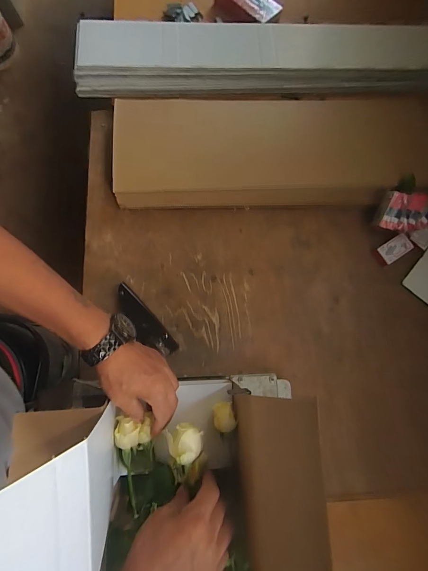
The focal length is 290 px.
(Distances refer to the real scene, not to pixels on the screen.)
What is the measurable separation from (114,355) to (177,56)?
69.8cm

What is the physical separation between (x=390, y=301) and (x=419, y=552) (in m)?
0.404

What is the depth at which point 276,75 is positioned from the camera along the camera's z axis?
0.611 meters

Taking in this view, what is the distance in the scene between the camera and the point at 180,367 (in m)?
0.511

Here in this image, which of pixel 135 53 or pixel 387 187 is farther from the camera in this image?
pixel 135 53

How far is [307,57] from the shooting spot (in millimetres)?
645

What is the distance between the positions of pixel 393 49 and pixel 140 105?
0.560m

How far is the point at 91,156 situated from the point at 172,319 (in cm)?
36.9

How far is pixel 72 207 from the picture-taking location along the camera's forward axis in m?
1.392

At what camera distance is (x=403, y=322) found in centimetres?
55.5

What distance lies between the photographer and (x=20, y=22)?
1.467m

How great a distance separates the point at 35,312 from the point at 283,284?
411 millimetres

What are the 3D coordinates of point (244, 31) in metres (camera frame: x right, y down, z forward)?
(0.066, -0.561, 0.634)

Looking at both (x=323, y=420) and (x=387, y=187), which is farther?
(x=387, y=187)

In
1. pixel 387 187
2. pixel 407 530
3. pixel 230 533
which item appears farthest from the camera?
pixel 387 187

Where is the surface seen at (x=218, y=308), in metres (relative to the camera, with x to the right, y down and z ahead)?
(0.008, 0.044, 0.541)

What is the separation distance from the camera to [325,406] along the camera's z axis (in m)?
0.498

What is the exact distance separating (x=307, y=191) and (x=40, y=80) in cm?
161.3

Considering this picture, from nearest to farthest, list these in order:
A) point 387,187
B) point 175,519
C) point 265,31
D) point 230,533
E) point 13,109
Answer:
point 175,519, point 230,533, point 387,187, point 265,31, point 13,109

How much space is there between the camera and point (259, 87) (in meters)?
0.630

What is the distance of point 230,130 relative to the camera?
0.613 meters

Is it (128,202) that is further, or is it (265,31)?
(265,31)

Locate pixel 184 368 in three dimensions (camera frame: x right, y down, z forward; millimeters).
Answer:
(-52, 147, 510)
